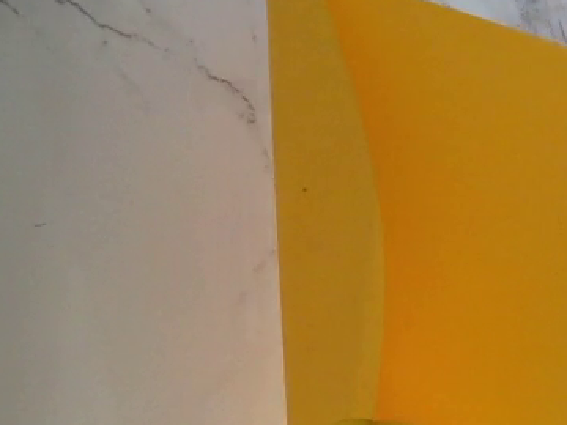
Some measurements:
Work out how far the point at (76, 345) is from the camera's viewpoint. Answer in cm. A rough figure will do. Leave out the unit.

12

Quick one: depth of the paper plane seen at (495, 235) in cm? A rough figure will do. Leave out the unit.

10

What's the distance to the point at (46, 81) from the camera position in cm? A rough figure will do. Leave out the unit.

12

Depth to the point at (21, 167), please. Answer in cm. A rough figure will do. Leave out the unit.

12

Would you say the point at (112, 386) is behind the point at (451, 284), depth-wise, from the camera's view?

yes

